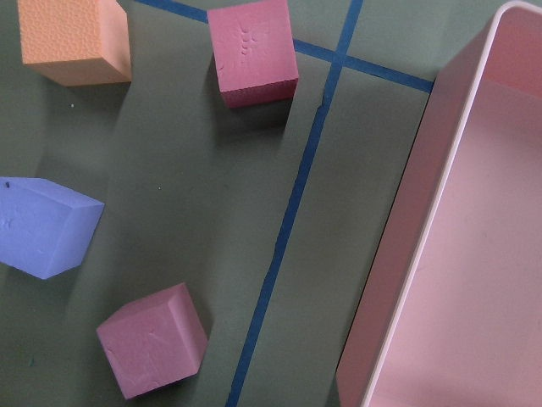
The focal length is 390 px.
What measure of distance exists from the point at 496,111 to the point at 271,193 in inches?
8.49

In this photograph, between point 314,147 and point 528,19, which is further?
point 314,147

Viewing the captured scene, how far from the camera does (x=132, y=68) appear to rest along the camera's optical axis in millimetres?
349

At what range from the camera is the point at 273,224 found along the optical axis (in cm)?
35.4

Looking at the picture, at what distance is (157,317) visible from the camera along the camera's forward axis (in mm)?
298

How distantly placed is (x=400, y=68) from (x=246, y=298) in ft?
0.819

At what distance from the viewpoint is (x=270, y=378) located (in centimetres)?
35.9

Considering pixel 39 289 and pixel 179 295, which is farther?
pixel 39 289

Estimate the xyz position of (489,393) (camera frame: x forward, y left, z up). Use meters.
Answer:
(0.360, -0.200, -0.177)

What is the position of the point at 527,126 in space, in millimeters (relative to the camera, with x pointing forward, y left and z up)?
(352, -230, 68)

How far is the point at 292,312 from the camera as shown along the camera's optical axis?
35.7 cm

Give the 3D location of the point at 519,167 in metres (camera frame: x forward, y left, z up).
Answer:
(0.353, -0.224, 0.031)

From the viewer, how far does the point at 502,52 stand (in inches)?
12.05

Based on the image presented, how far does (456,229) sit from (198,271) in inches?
9.34

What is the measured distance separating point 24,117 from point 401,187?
34.0 cm

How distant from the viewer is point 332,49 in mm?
349

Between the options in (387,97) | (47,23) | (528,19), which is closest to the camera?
(528,19)

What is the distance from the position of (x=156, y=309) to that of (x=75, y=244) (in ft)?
0.305

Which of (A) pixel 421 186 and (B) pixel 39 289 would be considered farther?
(B) pixel 39 289

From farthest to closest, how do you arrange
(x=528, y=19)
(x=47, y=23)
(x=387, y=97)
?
(x=387, y=97) > (x=47, y=23) > (x=528, y=19)

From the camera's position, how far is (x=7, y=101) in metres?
0.349

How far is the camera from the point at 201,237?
1.163 ft

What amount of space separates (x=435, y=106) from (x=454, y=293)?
169 millimetres
